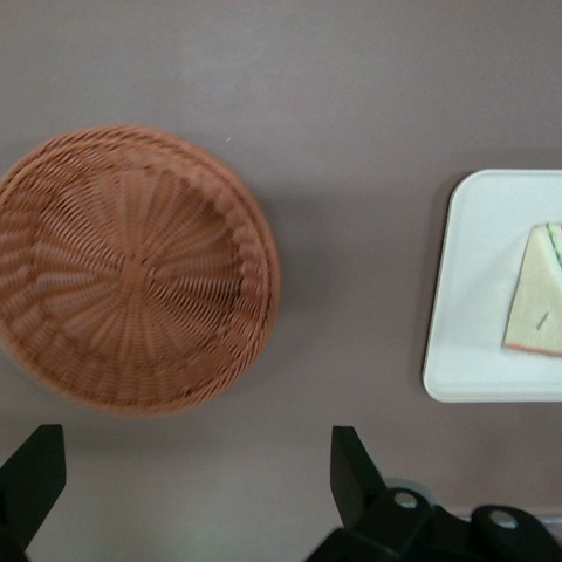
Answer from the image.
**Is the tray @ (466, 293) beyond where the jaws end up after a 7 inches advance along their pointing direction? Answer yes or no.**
Yes.

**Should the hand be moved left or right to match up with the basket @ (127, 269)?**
left

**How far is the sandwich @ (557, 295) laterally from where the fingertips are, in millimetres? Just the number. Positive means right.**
+328

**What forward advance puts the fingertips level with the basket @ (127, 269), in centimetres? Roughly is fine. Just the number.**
33

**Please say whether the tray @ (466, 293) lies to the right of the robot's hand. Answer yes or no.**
Yes.

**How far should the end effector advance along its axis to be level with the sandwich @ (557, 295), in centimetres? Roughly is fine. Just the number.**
28

